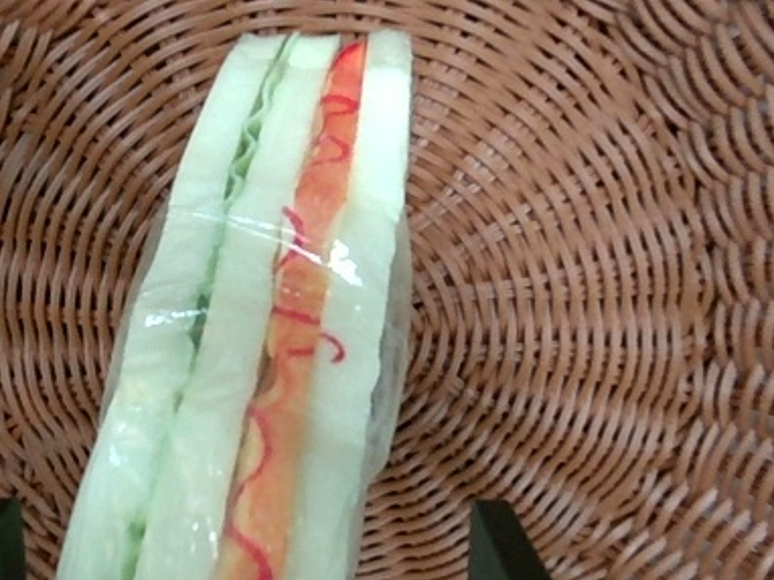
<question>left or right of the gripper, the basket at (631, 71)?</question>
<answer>right</answer>
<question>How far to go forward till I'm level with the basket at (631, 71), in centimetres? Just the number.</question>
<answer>6.6</answer>
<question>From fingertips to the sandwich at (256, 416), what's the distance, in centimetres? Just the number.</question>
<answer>3.5</answer>
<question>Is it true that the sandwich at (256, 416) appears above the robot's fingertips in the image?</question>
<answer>yes</answer>
